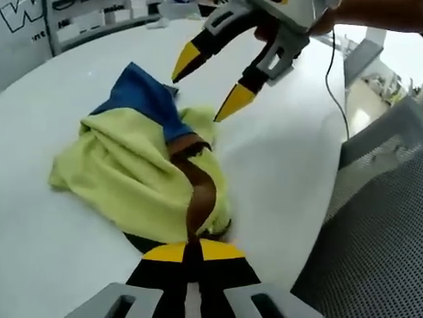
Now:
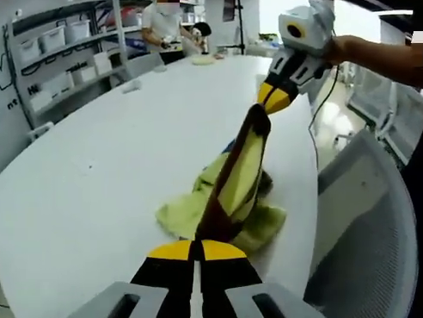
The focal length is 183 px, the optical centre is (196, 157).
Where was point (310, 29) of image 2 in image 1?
moved
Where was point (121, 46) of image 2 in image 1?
out of view
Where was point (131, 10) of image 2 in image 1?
out of view
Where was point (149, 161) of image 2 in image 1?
hidden
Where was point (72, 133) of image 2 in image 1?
[82, 54]
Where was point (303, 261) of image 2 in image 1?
[297, 249]
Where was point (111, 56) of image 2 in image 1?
[150, 4]
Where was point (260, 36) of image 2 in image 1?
hidden
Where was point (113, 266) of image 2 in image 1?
[45, 171]
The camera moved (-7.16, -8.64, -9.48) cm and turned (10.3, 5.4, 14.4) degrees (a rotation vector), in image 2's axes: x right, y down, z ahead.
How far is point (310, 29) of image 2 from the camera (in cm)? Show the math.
In image 1: it moved, so can't triangulate
Depth: about 15.9 cm
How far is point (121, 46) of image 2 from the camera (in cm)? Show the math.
In image 1: out of view, so can't triangulate
Depth: about 207.8 cm
